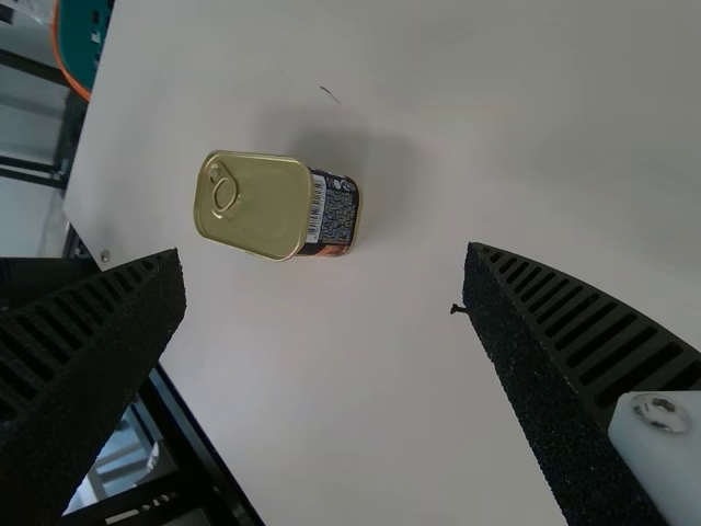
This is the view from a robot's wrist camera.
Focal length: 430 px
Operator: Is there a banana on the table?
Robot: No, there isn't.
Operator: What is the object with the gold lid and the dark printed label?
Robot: It is a small tin can with a pull-tab lid.
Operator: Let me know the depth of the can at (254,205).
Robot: Approx. 25.1 centimetres
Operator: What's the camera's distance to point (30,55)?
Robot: Approx. 205.4 centimetres
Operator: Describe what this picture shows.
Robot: A gold-topped tin with a pull ring lies on its side on a white table, between the two black ridged fingers of a gripper.
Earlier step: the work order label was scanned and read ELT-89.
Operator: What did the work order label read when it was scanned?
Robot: The work order label read ELT-89.
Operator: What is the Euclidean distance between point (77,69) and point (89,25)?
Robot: Approx. 7.2 centimetres
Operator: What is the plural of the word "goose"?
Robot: Geese
